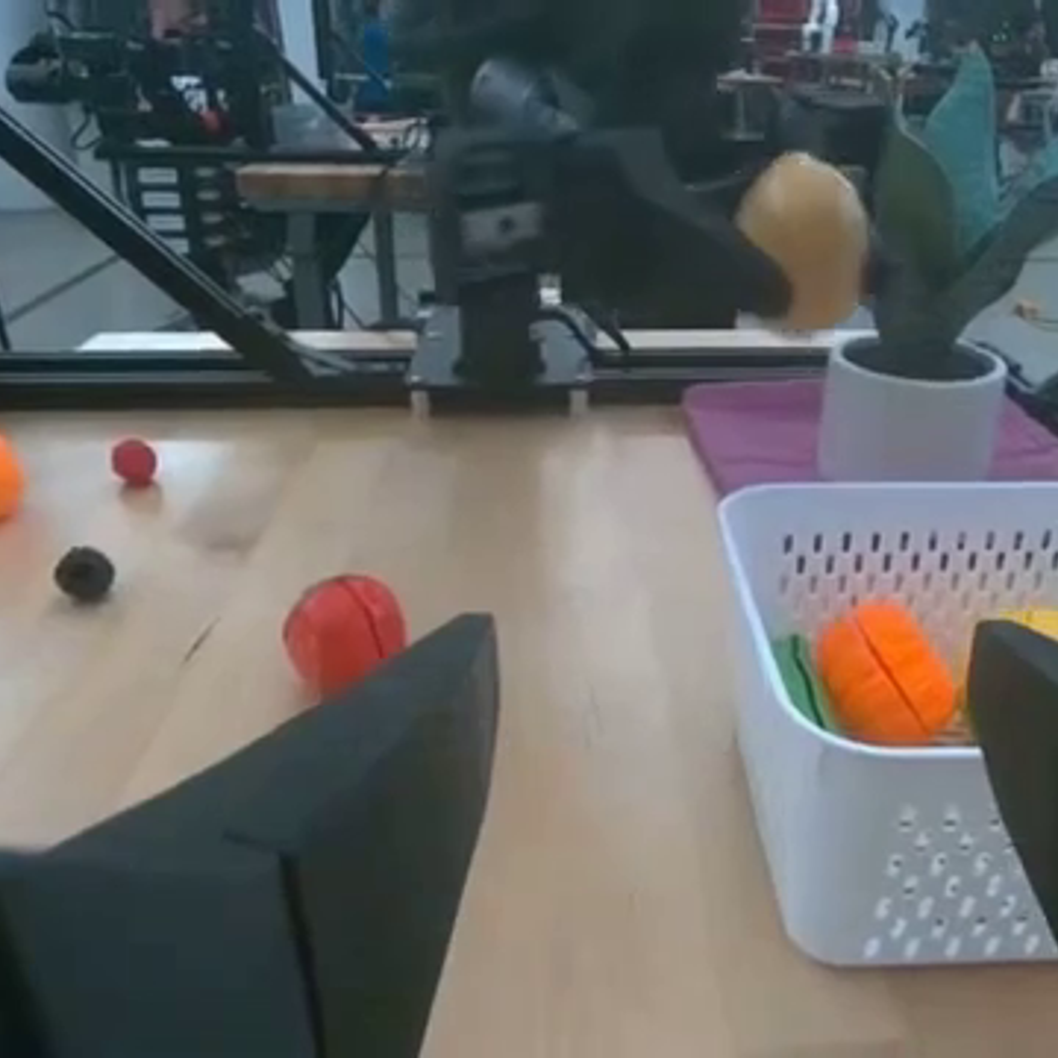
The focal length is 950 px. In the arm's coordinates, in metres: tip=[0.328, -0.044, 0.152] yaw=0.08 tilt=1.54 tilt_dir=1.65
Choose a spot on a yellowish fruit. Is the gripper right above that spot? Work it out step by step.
Yellowish fruit: at (800, 210)
Spot straight below the gripper: below the image
Error right in the image: about 0.036 m
Error up in the image: about 0.206 m
Image right, in the arm's axes = (cos(yaw), sin(yaw)) = (cos(0.08), sin(0.08)) = (0.997, 0.080)
Image up, in the arm's axes = (-sin(yaw), cos(yaw)) = (-0.080, 0.997)
Move = error right * image right + error up * image up = 0.036 * (0.997, 0.080) + 0.206 * (-0.080, 0.997) = (0.019, 0.208) m
Goal = tip + move = (0.328, -0.044) + (0.019, 0.208) = (0.347, 0.164) m
Length of the move = sqrt(0.019^2 + 0.208^2) = 0.209 m
Lined up (within 0.02 m)? 0.209 >= 0.02, so no
